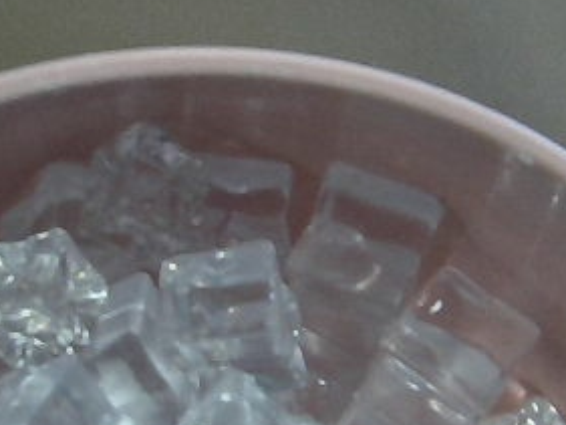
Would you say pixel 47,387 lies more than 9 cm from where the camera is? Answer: Yes
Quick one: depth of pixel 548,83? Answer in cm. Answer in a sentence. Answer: As far as I can tell, pixel 548,83 is 23.4 cm from the camera.
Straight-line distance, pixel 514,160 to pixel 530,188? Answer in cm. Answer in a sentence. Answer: In the real scene, pixel 514,160 and pixel 530,188 are separated by 1.0 cm, point to point.
